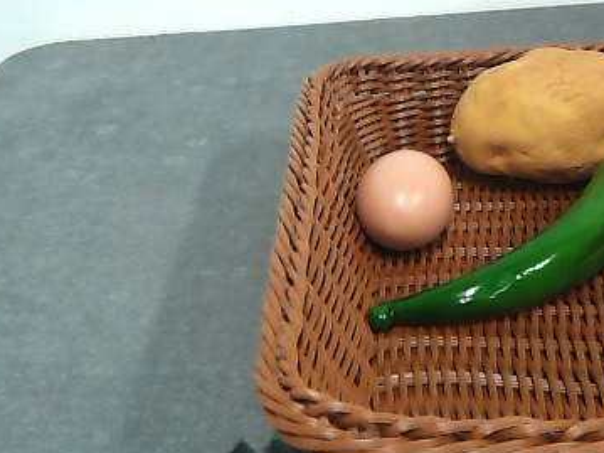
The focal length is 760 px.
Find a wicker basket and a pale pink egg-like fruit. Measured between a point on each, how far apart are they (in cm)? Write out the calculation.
Wicker basket: at (349, 433), depth: about 19.8 cm
Pale pink egg-like fruit: at (402, 197), depth: about 33.1 cm
Gap across the image: about 8.5 cm
Depth gap = 33.1 - 19.8 = 13.3 cm
Straight-line distance = sqrt(gap across the image^2 + depth gap^2) = sqrt(8.5^2 + 13.3^2) = 15.8 cm
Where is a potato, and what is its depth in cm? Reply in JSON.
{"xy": [551, 111], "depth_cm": 35.4}
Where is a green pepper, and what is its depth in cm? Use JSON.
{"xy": [534, 256], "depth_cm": 30.2}
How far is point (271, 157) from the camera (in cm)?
47.9
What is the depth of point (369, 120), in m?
0.423
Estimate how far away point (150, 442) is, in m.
0.286
